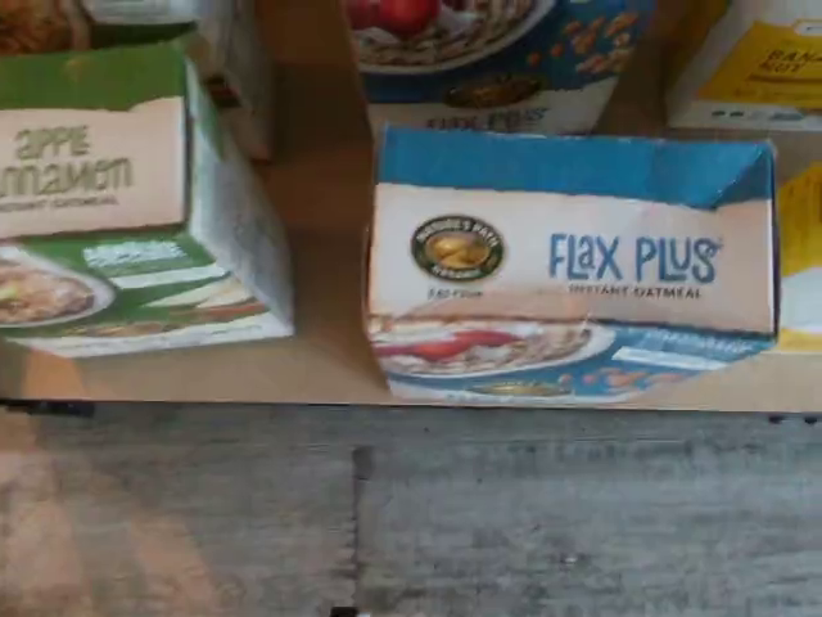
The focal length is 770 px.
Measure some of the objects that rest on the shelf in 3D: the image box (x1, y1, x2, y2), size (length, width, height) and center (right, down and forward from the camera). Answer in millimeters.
- blue flax oatmeal box: [367, 127, 778, 405]; [120, 76, 203]; [50, 1, 334] mm

